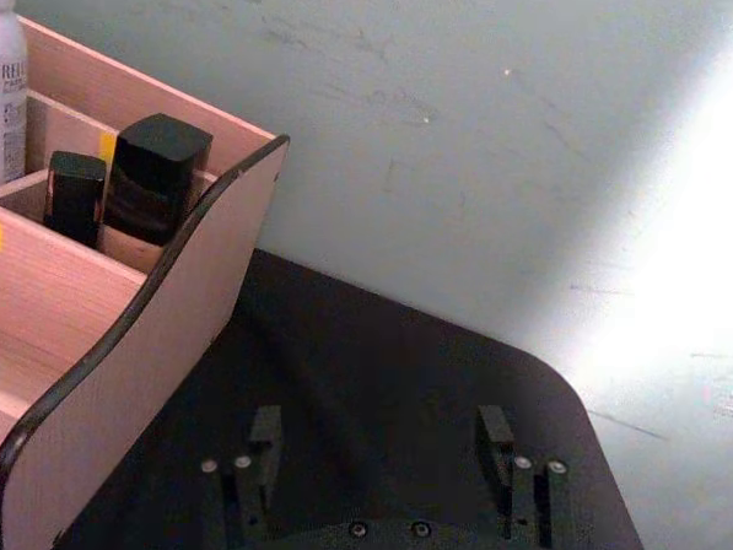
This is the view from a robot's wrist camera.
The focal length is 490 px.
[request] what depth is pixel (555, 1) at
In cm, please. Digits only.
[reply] 30.6
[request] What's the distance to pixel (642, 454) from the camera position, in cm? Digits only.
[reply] 52.8
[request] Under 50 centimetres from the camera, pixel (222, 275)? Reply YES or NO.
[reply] YES.
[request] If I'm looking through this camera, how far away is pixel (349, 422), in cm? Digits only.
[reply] 30.9
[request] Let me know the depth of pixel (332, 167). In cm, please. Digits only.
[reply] 37.9
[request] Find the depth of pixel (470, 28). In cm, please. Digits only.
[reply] 31.8
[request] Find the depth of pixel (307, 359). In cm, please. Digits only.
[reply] 33.6
